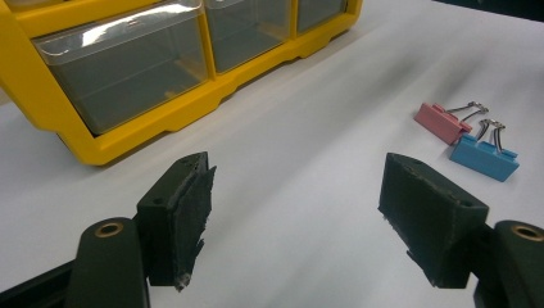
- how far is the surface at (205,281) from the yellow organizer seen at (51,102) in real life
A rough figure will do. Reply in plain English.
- The vector from the yellow organizer seen at (51,102) to the surface at (205,281) has a length of 15 cm.
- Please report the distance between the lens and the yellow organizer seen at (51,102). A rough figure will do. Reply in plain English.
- From the viewpoint of this photo, the yellow organizer seen at (51,102) is 18 cm away.
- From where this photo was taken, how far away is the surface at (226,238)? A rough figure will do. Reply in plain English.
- The surface at (226,238) appears at a camera distance of 19 cm.
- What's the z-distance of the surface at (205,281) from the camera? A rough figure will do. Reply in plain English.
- In this image, the depth of the surface at (205,281) is roughly 17 cm.
